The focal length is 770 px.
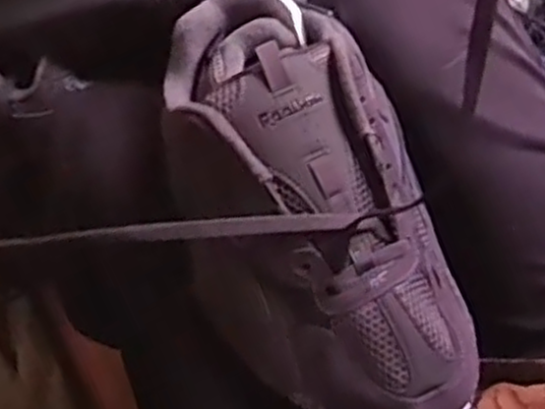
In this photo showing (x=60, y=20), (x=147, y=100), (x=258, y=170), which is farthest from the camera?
(x=60, y=20)

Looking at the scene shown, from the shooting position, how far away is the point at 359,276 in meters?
0.376

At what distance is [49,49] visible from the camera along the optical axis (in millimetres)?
516

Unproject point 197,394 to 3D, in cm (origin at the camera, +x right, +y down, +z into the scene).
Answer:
(-4.3, 10.9, 44.1)

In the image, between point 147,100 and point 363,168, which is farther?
point 147,100

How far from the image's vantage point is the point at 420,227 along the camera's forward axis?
1.334 ft

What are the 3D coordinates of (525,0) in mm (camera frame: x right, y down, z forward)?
(297, -240, 890)

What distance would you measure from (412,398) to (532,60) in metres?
0.212

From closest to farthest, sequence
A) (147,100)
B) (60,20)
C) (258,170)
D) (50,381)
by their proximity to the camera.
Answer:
(258,170) < (147,100) < (60,20) < (50,381)

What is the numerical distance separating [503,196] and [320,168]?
0.122 metres

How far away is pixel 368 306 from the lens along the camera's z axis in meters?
0.375

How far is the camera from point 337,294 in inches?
14.80

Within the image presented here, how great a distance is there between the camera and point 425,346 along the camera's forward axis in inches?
14.65

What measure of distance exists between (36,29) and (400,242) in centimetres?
28.4

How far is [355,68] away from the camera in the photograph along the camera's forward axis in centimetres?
38.2

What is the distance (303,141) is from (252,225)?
0.162ft

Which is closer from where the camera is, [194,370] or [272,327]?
[272,327]

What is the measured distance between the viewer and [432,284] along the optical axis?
40.0cm

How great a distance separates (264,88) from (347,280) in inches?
4.02

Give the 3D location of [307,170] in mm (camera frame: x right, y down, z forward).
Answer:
(17, -16, 372)

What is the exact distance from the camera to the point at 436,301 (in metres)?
0.397

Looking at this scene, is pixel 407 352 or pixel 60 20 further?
pixel 60 20

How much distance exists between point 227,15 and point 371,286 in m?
0.164
